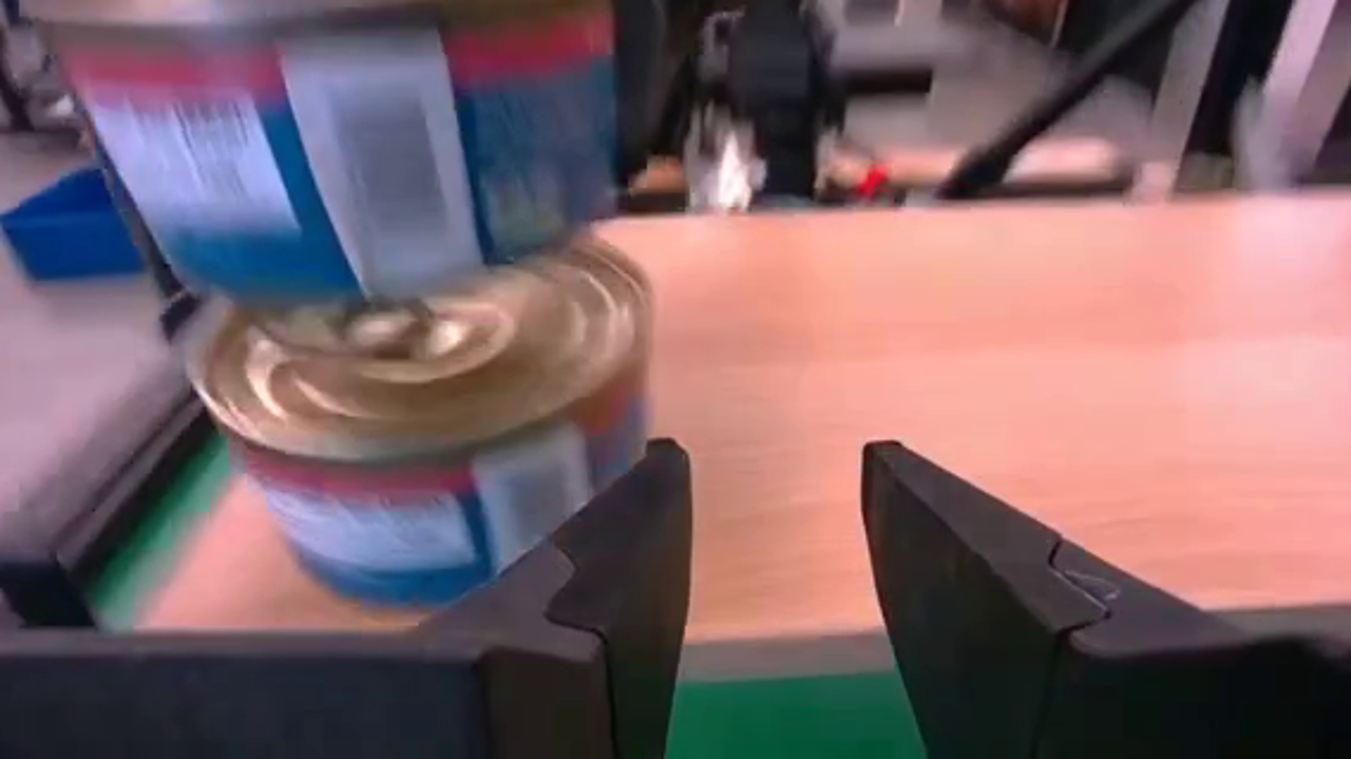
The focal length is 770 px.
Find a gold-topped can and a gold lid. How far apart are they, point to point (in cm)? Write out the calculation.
Gold-topped can: at (431, 417), depth ≈ 12.3 cm
Gold lid: at (384, 381), depth ≈ 12.8 cm
Difference across the image ≈ 1.1 cm
Depth difference = 12.8 − 12.3 = 0.5 cm
Distance = √(difference across the image² + depth difference²) = √(1.1² + 0.5²) = 1.2 cm
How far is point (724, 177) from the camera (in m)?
0.697
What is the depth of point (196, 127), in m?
0.092
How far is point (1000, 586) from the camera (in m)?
0.066
